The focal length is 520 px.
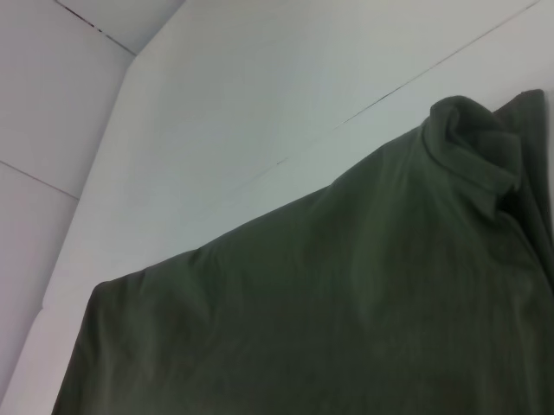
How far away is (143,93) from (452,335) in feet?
2.822

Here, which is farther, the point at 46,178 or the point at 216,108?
the point at 46,178

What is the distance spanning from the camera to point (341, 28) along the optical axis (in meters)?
0.486

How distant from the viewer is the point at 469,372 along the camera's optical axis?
21.9 centimetres

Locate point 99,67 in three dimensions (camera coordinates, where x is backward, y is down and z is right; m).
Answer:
(-1.148, -0.308, -0.395)

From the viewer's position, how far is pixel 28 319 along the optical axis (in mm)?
873

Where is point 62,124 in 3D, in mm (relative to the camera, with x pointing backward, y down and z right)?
(-1039, -167, -431)

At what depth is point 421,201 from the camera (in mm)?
252

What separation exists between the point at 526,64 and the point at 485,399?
0.612ft

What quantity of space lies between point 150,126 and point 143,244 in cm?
27.8

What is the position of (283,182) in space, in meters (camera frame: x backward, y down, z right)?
(-0.441, -0.022, 0.001)

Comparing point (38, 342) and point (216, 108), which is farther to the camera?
point (38, 342)

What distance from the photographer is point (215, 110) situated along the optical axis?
64.7 centimetres

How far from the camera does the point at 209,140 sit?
61.4 cm

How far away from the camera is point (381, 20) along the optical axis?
438 millimetres

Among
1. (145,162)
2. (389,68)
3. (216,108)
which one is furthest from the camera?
(145,162)

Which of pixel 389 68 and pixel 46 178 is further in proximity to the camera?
pixel 46 178

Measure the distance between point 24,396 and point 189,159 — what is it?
402 millimetres

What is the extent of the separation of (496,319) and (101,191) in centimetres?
77.9

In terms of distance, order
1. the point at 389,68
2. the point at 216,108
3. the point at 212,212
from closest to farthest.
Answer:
the point at 389,68 < the point at 212,212 < the point at 216,108

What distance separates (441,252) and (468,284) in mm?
19

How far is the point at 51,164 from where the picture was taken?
99.3 centimetres

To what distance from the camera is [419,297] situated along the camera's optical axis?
250 mm
